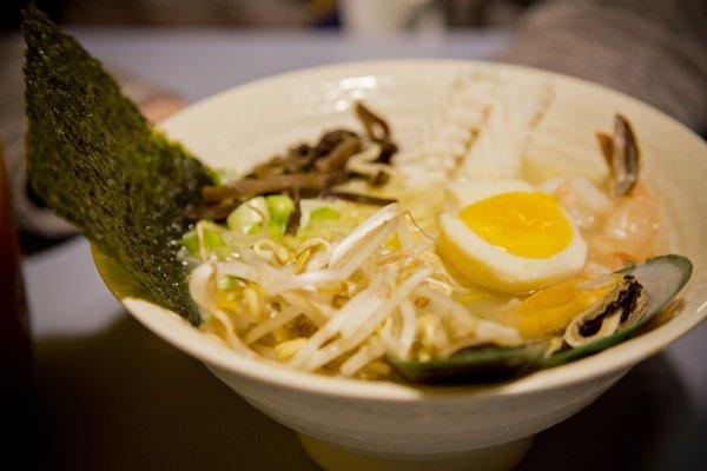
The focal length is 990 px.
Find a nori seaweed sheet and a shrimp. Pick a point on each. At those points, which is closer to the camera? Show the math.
Nori seaweed sheet: at (107, 164), depth ≈ 32.9 cm
Shrimp: at (615, 210), depth ≈ 38.7 cm
Compare the depths: 32.9 < 38.7
Closer to the camera: nori seaweed sheet
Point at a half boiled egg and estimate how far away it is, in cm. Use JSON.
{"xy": [508, 236], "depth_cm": 36.4}
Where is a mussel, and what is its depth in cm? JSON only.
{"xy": [575, 337], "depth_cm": 30.1}
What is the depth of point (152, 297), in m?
0.31
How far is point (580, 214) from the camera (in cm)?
39.3
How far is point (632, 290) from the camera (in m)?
0.31
